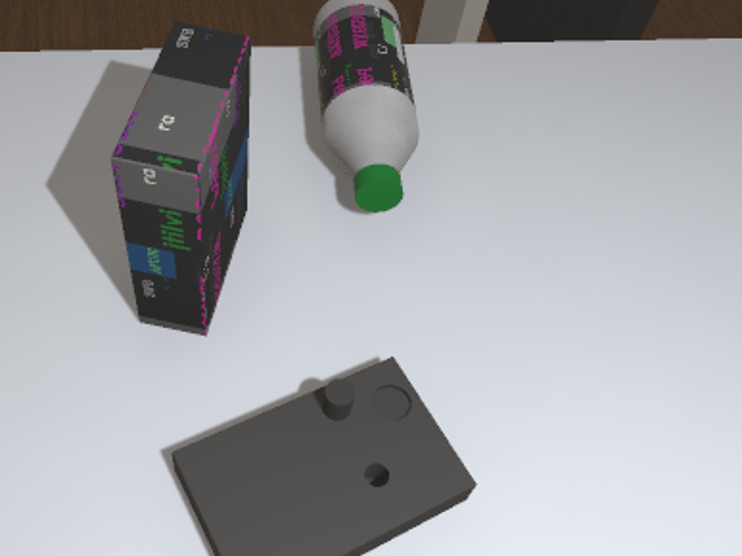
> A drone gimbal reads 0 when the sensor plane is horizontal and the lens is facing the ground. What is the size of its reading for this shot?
37°.
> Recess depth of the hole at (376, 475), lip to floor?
2.0 cm.
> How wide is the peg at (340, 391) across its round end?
1.6 cm.
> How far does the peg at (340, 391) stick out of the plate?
1.7 cm.
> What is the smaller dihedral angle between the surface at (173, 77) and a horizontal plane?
0°.
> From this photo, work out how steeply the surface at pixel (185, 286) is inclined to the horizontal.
90°.
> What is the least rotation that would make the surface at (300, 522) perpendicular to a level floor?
90°.
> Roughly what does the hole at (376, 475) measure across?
1.3 cm.
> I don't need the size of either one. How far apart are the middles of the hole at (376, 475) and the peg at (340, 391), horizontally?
4.2 cm.
